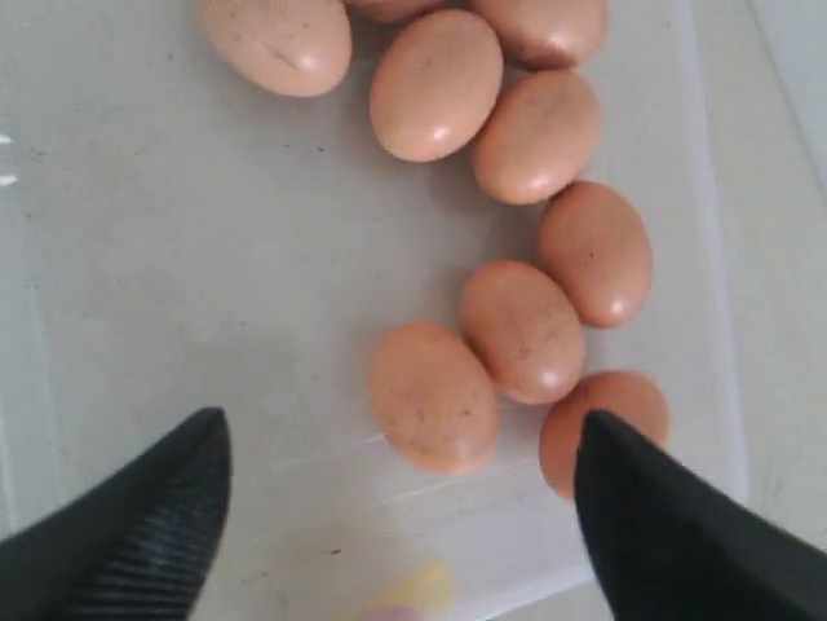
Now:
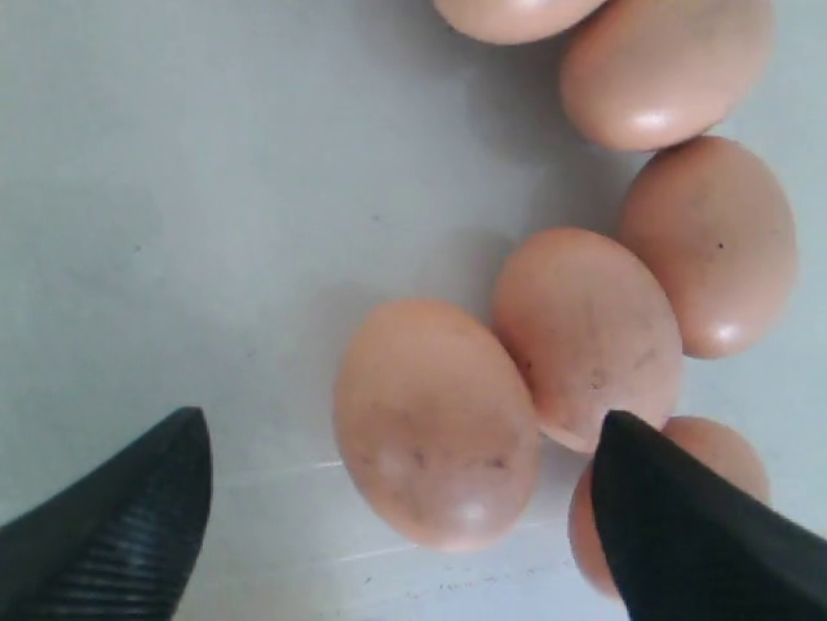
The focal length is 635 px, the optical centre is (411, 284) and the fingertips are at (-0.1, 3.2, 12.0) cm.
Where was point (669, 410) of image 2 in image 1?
[581, 368]
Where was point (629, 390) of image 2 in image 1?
[544, 357]
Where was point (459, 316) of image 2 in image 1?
[434, 331]
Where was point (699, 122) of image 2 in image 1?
[564, 178]
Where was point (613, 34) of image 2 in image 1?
[494, 139]
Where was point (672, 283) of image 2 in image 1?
[570, 284]
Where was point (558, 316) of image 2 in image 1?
[494, 319]
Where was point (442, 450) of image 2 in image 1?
[433, 410]
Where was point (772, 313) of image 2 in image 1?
[640, 290]
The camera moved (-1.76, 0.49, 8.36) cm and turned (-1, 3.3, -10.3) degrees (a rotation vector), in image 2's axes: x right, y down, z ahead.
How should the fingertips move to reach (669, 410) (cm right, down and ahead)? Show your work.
Match in image 1: (581, 368)
Lens distortion: small
Corrected for the turn = (581, 368) rotated by (1, -3.3, 10.3) degrees = (526, 381)
Parallax in x = 526 - 669 = -143 px
Pixels from centre = 526 - 411 = 115 px
Depth = (focal length · move right - pixels from centre · move ahead) / parallax = (635 · (-1.76) - 115 · 8.36) / (-143) = (-1117.6 - 961.4) / (-143) = -2079 / (-143) = 14.5 cm
Right of the camera = (x - centre x) · depth / focal length = (669 - 411) · 14.5 / 635 = 5.9 cm
Down from the camera = (y - centre y) · depth / focal length = (410 - 284) · 14.5 / 635 = 2.9 cm
Offset = (right, down, depth) - fingertips = (5.9, 2.9, 14.5) - (-0.1, 3.2, 12.0) = (6.0, -0.3, 2.5) cm
Would closing now pinch that exact spot? no
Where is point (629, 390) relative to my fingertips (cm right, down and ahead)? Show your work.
Match in image 1: (544, 357)
Lens distortion: small
Corrected for the turn = (544, 357) rotated by (1, -3.3, 10.3) degrees = (492, 364)
Parallax in x = 492 - 629 = -137 px
Pixels from centre = 492 - 411 = 81 px
Depth = (focal length · move right - pixels from centre · move ahead) / parallax = (635 · (-1.76) - 81 · 8.36) / (-137) = (-1117.6 - 677.16) / (-137) = -1794.76 / (-137) = 13.1 cm
Right of the camera = (x - centre x) · depth / focal length = (629 - 411) · 13.1 / 635 = 4.5 cm
Down from the camera = (y - centre y) · depth / focal length = (390 - 284) · 13.1 / 635 = 2.2 cm
Offset = (right, down, depth) - fingertips = (4.5, 2.2, 13.1) - (-0.1, 3.2, 12.0) = (4.6, -1.0, 1.1) cm
Would closing now pinch that exact spot? maybe
